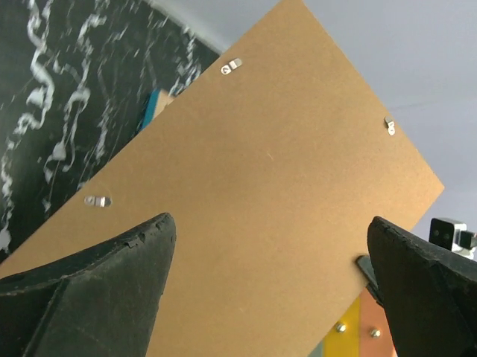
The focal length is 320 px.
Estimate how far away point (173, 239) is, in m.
0.15
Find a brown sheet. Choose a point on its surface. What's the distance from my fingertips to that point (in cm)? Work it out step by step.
Where the fingertips would meet: pixel (270, 220), depth ≈ 14.9 cm
Brown sheet: pixel (271, 163), depth ≈ 33.6 cm
Forward = object depth - fingertip depth = 33.6 - 14.9 = 18.7 cm
Right of the fingertips ≈ -0.2 cm
Down from the fingertips ≈ -3.6 cm
Total distance = √(forward² + right² + down²) = √(18.7² + (-0.2)² + (-3.6)²) = 19.0 cm
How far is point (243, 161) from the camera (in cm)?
32.7
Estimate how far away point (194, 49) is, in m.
0.55
